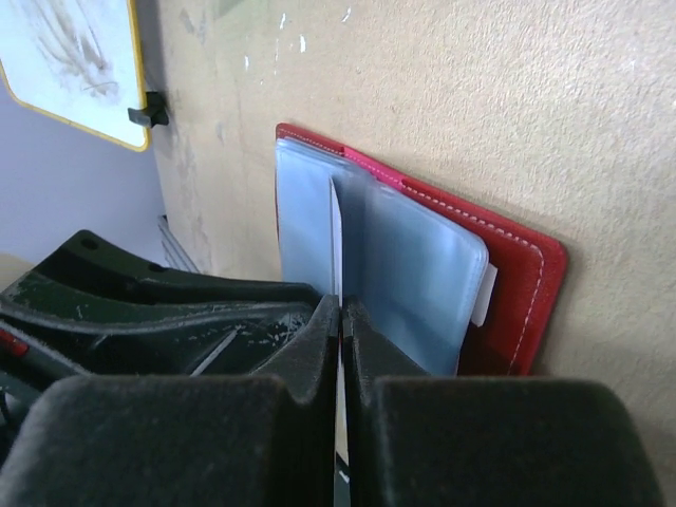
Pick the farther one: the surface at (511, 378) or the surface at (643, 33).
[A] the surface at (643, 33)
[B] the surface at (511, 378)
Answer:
A
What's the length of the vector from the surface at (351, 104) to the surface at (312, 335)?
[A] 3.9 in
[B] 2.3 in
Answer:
A
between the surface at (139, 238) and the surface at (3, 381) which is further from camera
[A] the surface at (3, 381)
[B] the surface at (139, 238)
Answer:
B
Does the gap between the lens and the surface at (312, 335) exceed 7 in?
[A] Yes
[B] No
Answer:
B
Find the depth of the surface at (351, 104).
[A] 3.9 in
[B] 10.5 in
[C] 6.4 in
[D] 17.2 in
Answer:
C
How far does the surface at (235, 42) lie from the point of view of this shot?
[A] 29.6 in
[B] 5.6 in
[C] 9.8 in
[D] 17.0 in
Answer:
C
